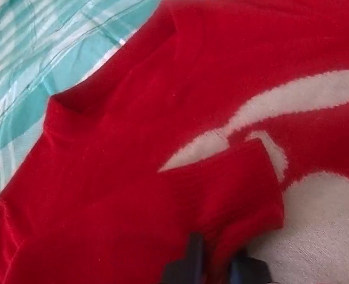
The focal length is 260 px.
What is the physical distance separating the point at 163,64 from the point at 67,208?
0.131m

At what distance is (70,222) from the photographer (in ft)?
0.490

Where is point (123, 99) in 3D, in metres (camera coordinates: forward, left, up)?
(0.202, 0.041, 0.034)

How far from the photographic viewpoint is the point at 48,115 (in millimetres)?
215

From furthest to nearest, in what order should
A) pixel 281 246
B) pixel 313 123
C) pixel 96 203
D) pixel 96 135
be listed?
pixel 96 135, pixel 96 203, pixel 313 123, pixel 281 246

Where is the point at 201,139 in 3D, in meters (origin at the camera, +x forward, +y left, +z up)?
(0.155, -0.016, 0.001)

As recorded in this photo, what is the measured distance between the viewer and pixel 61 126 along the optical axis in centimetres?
20.8

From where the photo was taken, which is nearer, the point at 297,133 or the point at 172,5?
the point at 297,133

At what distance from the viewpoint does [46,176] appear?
0.194m

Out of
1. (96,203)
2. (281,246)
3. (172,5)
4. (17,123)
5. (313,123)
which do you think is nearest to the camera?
(281,246)

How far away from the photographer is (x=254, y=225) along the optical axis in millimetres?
113

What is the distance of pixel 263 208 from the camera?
11.7 cm

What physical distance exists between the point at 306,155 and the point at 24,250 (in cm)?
18.5

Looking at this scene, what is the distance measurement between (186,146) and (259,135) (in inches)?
1.74

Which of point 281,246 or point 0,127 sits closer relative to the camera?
point 281,246

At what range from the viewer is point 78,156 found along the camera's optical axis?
0.188 metres

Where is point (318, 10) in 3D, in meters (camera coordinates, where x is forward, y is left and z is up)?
(0.180, -0.119, 0.121)

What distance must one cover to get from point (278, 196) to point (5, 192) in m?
0.227

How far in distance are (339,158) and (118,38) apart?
26.0cm

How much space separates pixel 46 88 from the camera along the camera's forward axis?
0.299 meters

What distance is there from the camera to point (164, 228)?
0.126 meters

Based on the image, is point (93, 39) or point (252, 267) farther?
point (93, 39)

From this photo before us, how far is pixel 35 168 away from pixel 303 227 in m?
0.211
